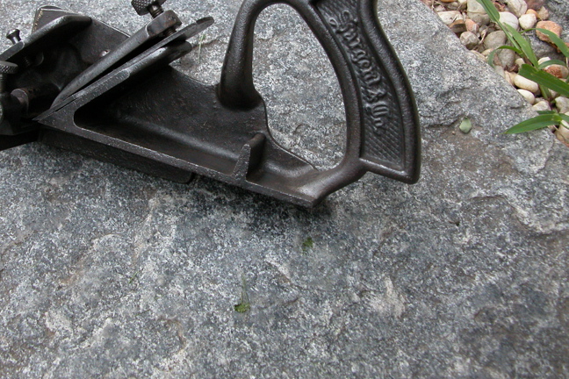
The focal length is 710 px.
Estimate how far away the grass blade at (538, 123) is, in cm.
40.2
